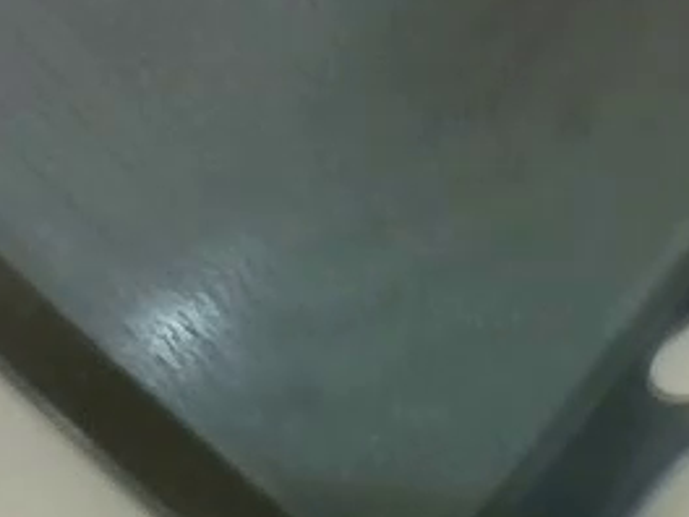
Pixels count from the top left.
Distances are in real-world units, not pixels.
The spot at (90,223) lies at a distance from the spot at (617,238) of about 5in.
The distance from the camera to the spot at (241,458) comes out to 9in.
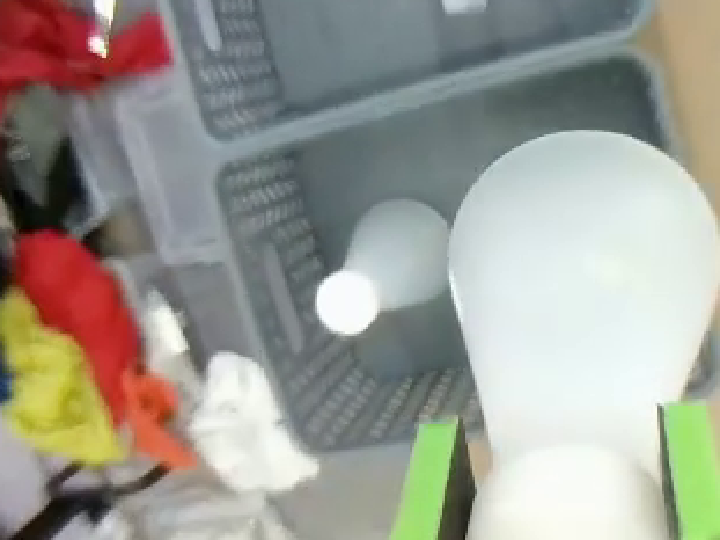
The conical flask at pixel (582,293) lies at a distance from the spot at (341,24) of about 19in.
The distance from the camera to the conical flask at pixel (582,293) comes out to 7in.
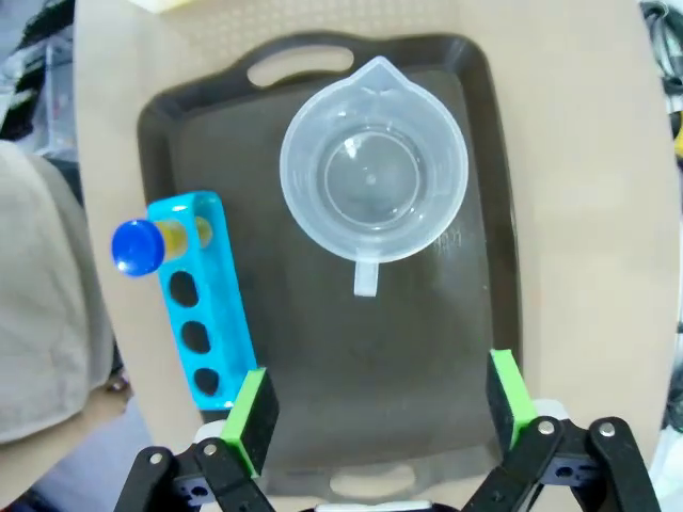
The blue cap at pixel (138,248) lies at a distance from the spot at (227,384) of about 5in.
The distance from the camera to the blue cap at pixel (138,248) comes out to 8in.
